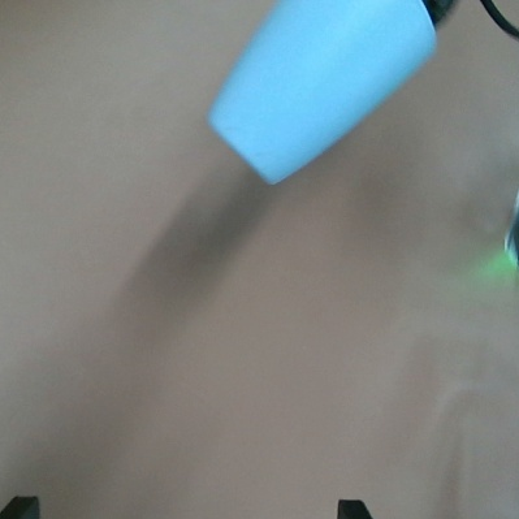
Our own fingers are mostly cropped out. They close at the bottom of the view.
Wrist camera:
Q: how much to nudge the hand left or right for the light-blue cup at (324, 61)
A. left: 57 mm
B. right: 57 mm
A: B. right: 57 mm
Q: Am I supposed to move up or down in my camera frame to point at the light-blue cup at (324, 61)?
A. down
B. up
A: B. up
